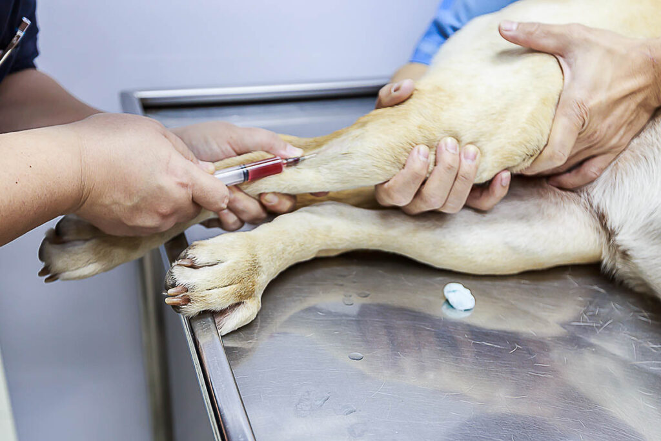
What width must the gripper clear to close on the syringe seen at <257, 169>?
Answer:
To fit around the syringe seen at <257, 169>, the fingers should spread 1.2 centimetres.
